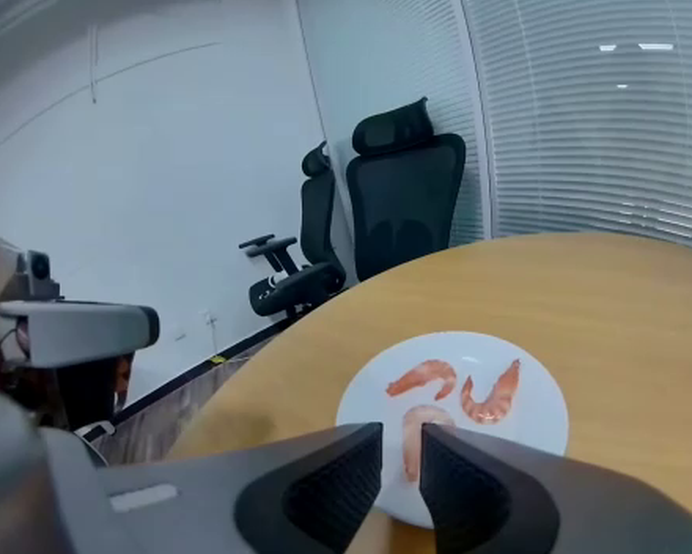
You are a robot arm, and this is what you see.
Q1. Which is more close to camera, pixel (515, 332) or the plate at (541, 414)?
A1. The plate at (541, 414) is the nearer one.

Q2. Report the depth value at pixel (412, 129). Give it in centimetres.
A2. 70.6 cm.

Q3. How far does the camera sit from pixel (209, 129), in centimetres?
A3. Its depth is about 137.5 cm.

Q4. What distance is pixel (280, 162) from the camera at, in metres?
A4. 1.557 m.

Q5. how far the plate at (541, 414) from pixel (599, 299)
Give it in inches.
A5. Roughly 7.6 in in a straight line.

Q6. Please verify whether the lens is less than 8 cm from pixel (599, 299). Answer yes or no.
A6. no

